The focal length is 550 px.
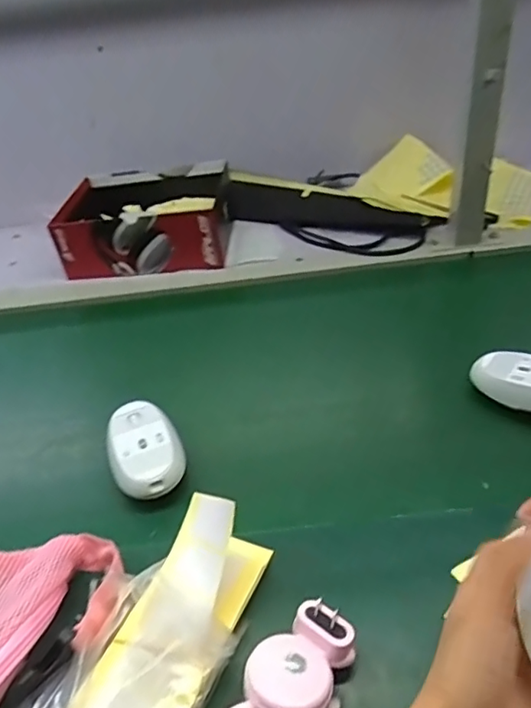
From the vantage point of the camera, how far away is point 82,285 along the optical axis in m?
0.805

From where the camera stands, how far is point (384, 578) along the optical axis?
40.8 cm

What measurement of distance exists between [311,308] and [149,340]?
8.92 inches

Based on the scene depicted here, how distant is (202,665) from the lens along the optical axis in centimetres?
33.9

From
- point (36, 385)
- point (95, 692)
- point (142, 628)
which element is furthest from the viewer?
point (36, 385)

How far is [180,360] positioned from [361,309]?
0.263 m

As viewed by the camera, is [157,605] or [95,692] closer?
[95,692]

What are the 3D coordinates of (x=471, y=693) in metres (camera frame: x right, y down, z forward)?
(0.095, 0.156, 0.254)

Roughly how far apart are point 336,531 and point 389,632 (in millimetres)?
85

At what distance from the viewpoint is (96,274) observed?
0.806 metres

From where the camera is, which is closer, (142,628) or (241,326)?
(142,628)

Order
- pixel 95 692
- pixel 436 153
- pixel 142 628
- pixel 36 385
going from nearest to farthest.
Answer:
1. pixel 95 692
2. pixel 142 628
3. pixel 36 385
4. pixel 436 153

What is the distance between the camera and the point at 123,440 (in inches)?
19.77

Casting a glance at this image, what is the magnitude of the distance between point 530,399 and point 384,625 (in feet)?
0.805

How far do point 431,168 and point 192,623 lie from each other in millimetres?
776

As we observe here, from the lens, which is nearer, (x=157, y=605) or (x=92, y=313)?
(x=157, y=605)

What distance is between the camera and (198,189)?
0.903m

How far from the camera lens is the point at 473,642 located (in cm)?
26.7

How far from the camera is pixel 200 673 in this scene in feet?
1.104

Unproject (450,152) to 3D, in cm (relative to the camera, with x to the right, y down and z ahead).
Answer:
(26.9, -29.3, 80.5)

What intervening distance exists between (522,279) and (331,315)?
0.857 feet

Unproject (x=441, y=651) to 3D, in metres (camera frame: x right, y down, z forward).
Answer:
(0.087, 0.147, 0.275)

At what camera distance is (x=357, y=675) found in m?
0.349
